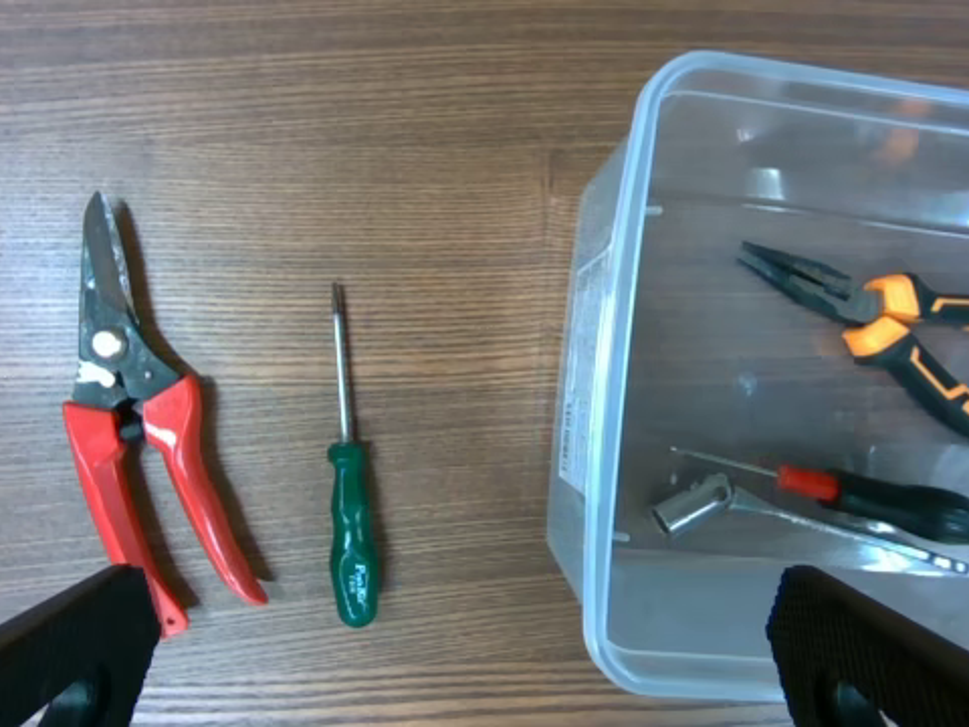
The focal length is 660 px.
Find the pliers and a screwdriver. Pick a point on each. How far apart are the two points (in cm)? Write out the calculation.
Pliers: at (136, 402), depth: about 25.4 cm
Screwdriver: at (352, 513), depth: about 25.8 cm
Gap across the image: about 9.4 cm
Depth gap = 25.8 - 25.4 = 0.4 cm
Straight-line distance = sqrt(gap across the image^2 + depth gap^2) = sqrt(9.4^2 + 0.4^2) = 9.4 cm
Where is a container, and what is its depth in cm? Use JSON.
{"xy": [881, 174], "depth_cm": 24.9}
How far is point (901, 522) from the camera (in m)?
0.284
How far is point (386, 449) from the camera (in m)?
0.275
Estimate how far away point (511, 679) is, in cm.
28.2
